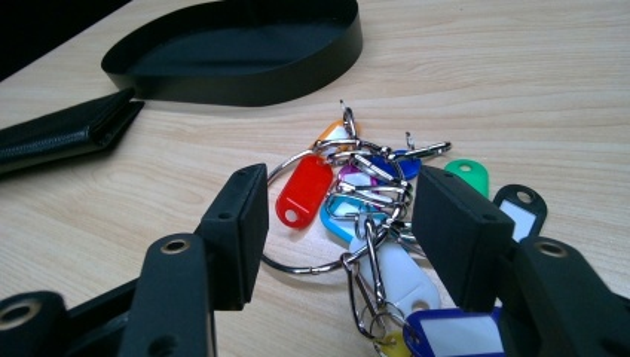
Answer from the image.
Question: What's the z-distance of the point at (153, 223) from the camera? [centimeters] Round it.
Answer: 20 centimeters

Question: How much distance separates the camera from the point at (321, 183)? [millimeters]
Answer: 182 millimeters

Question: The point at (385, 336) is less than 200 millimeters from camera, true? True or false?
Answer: True

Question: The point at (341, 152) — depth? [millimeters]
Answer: 190 millimeters

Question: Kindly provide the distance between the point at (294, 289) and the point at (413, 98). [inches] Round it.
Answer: 6 inches

